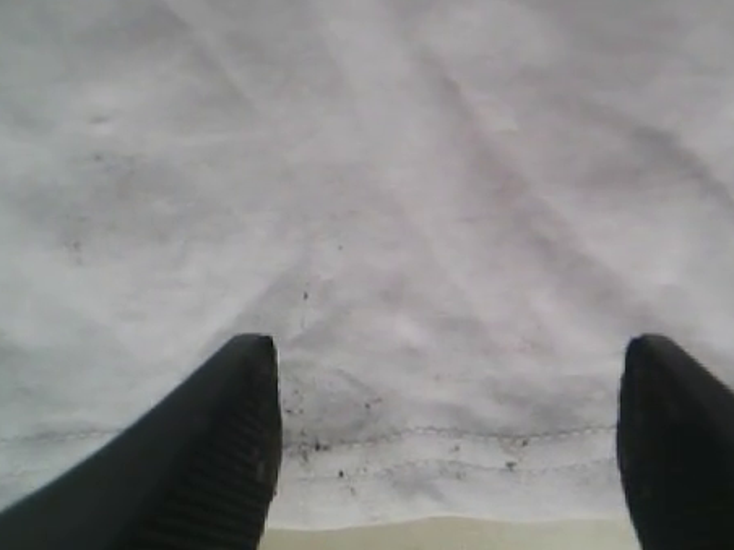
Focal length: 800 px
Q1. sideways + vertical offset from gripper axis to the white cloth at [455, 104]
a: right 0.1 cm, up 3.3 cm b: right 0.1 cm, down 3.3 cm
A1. a: right 0.1 cm, up 3.3 cm

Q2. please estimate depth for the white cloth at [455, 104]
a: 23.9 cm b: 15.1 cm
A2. b: 15.1 cm

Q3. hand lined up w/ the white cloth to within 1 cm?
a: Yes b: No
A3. b: No

